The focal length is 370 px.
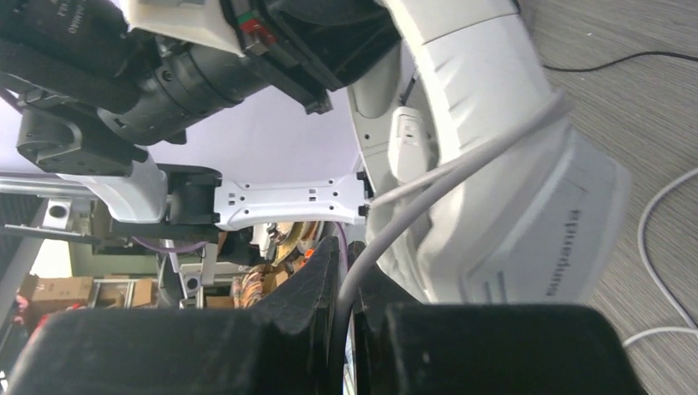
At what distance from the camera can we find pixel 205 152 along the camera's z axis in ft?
2.355

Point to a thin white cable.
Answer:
(441,184)

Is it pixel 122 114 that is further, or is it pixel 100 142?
pixel 100 142

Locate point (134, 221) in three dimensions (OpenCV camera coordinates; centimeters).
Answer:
(-25.1, 2.8, 43.2)

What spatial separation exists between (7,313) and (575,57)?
4.339 meters

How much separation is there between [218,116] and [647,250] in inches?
25.71

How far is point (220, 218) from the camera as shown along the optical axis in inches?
18.34

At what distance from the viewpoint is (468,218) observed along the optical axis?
12.9 centimetres

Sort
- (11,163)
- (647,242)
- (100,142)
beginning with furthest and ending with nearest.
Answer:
(11,163) > (647,242) > (100,142)

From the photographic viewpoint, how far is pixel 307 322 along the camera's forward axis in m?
0.065

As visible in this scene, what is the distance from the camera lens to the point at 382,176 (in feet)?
0.921

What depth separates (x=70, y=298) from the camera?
327.9 centimetres

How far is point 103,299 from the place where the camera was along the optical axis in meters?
3.443

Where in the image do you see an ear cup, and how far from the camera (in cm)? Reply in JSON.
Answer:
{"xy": [522, 215], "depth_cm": 13.0}

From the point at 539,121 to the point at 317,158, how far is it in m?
0.711

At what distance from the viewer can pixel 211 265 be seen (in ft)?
2.750

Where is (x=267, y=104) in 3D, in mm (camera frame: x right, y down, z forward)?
(-154, -177, 706)

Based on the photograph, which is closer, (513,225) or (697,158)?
(513,225)

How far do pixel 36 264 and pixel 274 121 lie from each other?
12.751ft
